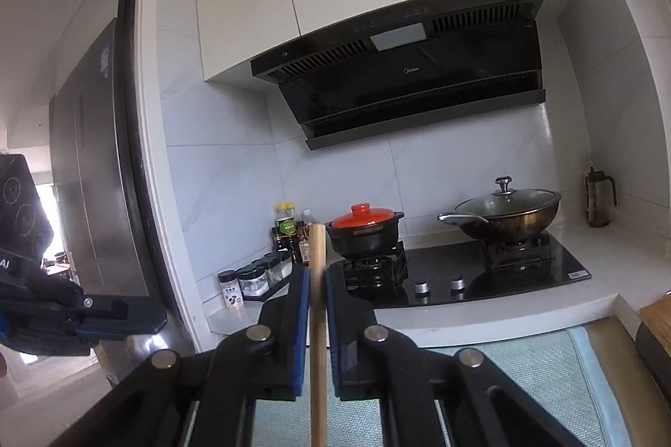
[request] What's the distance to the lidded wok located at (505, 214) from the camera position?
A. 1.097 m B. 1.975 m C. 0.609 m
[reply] C.
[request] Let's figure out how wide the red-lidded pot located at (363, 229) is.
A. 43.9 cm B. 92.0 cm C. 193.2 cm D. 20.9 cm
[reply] D.
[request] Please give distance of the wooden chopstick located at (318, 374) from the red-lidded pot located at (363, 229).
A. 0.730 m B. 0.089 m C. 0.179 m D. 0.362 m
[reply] A.
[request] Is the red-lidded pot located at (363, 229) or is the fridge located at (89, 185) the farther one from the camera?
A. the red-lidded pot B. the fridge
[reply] B.
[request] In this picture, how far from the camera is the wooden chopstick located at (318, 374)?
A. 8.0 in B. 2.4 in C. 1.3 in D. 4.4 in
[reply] D.
